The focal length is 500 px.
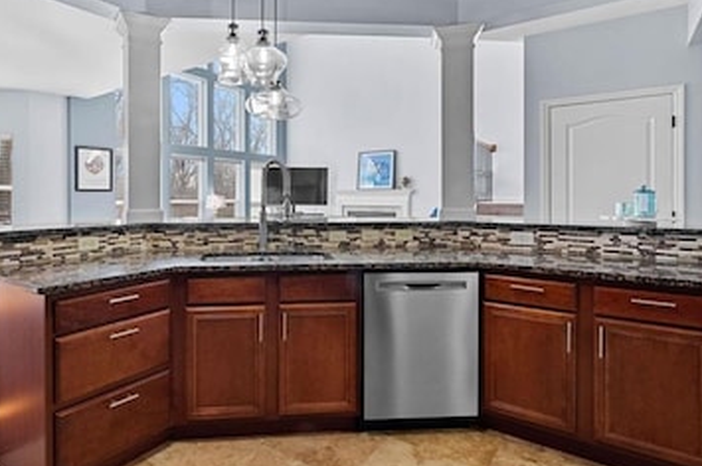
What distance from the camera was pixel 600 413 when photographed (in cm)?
242

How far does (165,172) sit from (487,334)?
17.2 feet

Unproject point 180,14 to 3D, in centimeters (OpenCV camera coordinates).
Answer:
(-103, -131, 277)

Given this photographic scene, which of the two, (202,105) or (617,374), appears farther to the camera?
(202,105)

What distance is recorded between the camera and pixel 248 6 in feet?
9.38

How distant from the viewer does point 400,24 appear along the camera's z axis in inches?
122

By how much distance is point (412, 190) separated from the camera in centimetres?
700

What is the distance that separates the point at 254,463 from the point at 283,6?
2.48 m

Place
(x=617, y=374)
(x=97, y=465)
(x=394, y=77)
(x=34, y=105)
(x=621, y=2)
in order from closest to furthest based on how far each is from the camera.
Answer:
(x=97, y=465) → (x=617, y=374) → (x=621, y=2) → (x=34, y=105) → (x=394, y=77)

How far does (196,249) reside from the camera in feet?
9.33

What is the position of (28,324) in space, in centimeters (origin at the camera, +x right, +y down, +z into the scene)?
(-126, 36, 182)

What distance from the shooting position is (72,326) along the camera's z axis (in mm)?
1842

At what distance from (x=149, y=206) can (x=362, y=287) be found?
1.34 meters

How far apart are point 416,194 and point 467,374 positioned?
4505 mm

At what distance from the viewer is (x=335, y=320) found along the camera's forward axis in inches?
99.8

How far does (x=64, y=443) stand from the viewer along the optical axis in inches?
73.0

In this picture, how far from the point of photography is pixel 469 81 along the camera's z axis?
318cm

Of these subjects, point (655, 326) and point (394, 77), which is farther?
point (394, 77)

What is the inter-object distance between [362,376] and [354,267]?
1.78 feet

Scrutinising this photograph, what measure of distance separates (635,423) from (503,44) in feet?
14.9

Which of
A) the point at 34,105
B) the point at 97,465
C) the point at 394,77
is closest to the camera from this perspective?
the point at 97,465

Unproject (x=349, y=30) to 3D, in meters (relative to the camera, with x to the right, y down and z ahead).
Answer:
(-0.03, -1.31, 3.13)

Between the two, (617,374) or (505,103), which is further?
(505,103)
